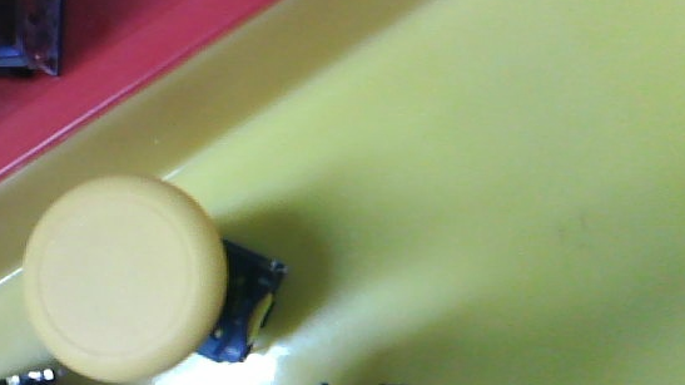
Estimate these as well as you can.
Question: Starting from the centre of the picture, which direction leads away from the yellow tray at pixel (458, 159), right or left?
Answer: left

Question: In standard image coordinates, is the x value of the yellow tray at pixel (458, 159) greater than half the image width?
Answer: yes

